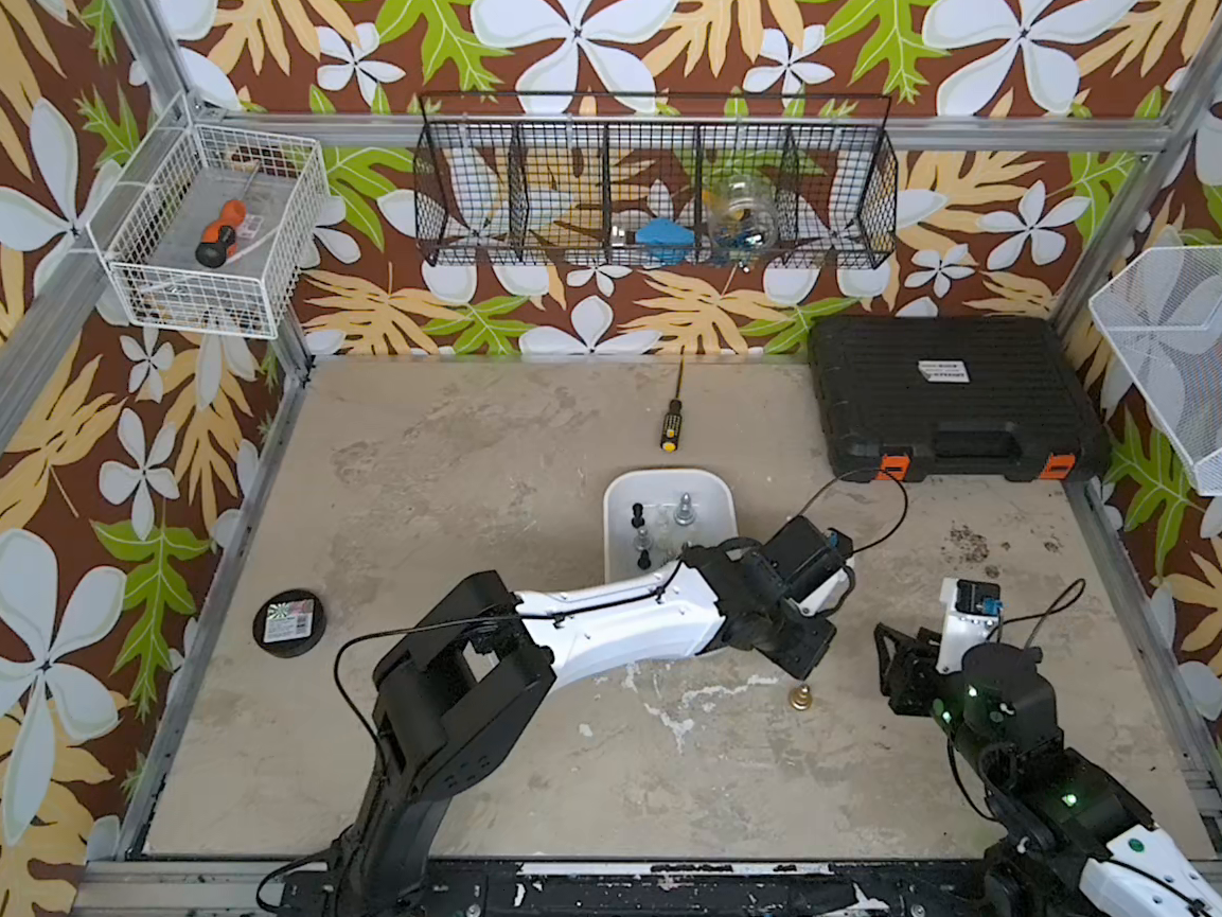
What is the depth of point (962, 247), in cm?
111.3
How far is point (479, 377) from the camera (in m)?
1.217
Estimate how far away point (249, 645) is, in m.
0.925
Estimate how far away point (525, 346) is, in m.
1.266
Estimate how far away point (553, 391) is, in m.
1.203
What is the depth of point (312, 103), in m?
0.944
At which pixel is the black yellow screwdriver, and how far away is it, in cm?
(671, 440), 111.1 cm
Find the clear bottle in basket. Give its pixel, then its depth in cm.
(742, 223), 98.7 cm
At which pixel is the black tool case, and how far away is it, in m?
(920, 399), 1.111 m
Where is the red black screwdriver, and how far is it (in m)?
(219, 237), 0.812 m
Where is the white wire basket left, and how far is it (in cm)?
(149, 227), 83.5 cm
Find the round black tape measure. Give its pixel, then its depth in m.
(286, 621), 0.932 m
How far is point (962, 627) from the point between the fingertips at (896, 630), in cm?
11.2
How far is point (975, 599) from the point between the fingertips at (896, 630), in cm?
14.0
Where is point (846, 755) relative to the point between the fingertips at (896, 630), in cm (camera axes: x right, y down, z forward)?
-5.1, 14.1, 1.3
